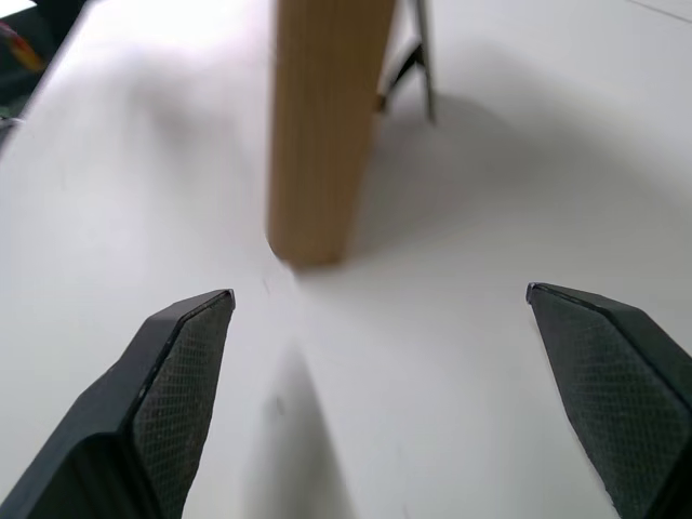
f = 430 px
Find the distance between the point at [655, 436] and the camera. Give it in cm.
That's 6.2 cm.
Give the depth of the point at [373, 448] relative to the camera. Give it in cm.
10.8 cm.
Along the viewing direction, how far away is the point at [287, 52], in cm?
Estimated at 10.5 cm.
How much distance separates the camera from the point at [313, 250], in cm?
Somewhere near 15.0 cm.
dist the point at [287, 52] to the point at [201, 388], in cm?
I'd say 8.0 cm.
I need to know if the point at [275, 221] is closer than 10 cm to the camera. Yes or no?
No
